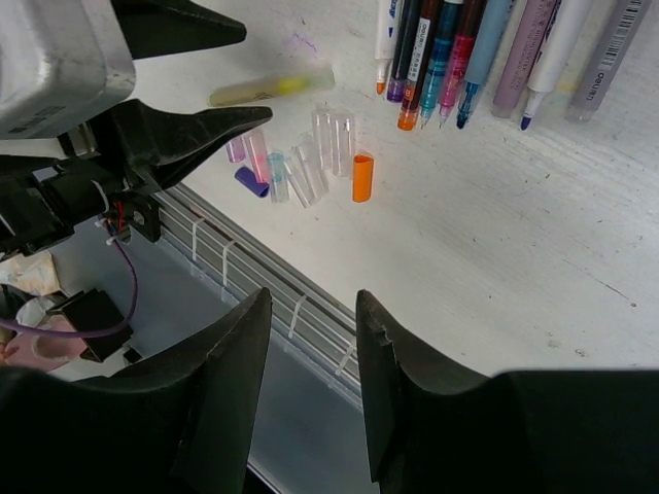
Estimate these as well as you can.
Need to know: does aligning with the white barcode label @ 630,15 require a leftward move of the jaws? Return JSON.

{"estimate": false}

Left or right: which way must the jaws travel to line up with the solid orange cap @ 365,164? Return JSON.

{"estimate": "right"}

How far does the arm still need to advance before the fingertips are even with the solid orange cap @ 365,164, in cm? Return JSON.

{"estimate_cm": 13.0}

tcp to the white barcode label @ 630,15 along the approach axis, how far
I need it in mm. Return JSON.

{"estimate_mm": 94}

